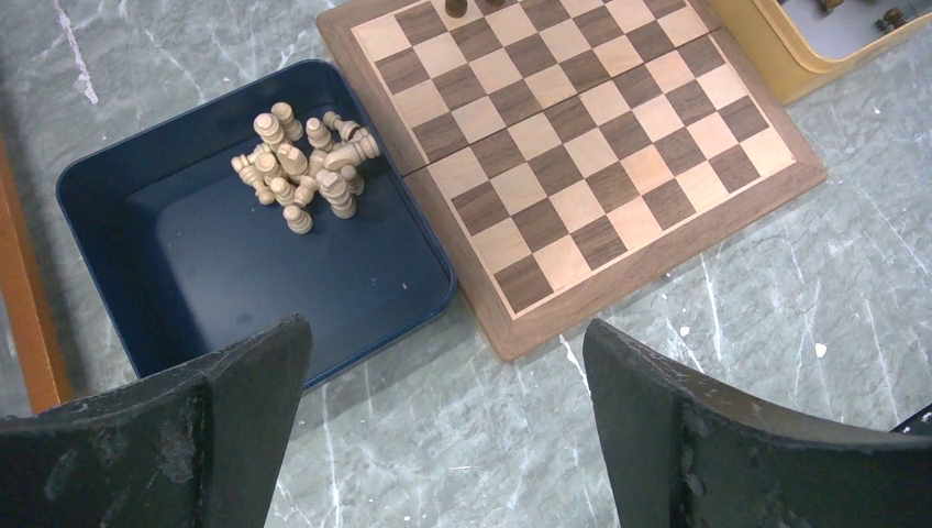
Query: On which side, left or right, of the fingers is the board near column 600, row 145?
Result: Right.
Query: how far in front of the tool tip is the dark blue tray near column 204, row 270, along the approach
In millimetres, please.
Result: 123 millimetres.
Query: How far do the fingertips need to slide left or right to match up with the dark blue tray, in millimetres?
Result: 176 millimetres to the left.
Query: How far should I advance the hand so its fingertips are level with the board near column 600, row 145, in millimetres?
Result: 207 millimetres.
